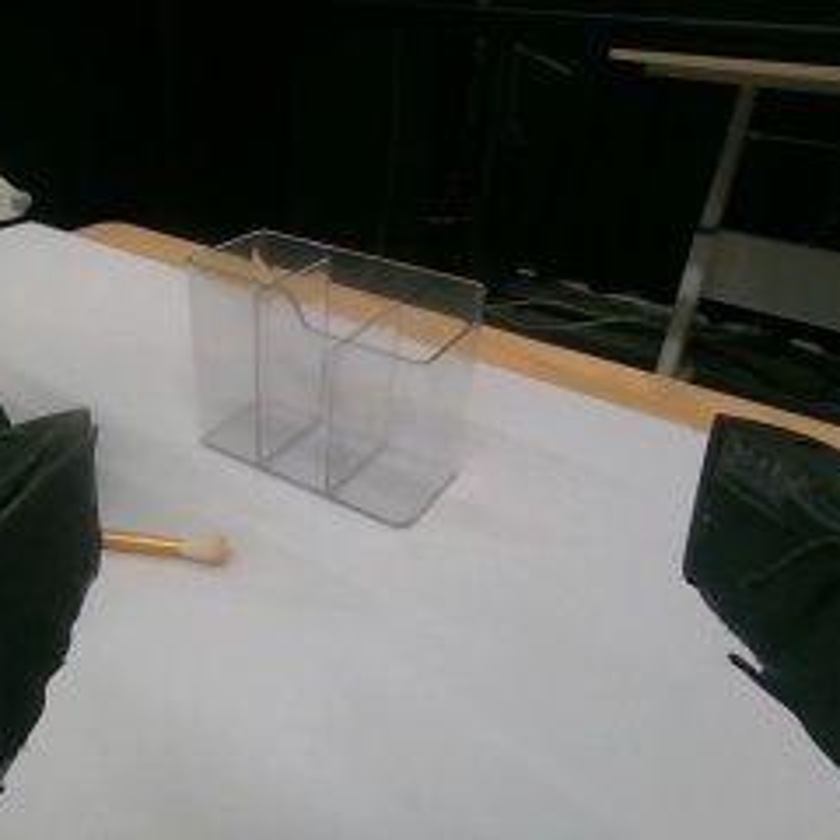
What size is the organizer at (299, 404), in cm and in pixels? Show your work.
Physical size ≈ 13.2 cm
Edges: (196, 343), (464, 410)
Apparent size = √((464 − 196)² + (410 − 343)²) = 276 px
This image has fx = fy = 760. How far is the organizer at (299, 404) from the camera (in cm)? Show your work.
Distance = focal length × physical size / apparent size = 760 × 13.2 / 276 = 36.3 cm
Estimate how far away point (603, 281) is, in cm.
220.2
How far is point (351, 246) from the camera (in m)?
1.626
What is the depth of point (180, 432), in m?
0.416
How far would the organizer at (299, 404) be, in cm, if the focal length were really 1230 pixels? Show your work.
Distance = focal length × physical size / apparent size = 1230 × 13.2 / 276 = 58.8 cm
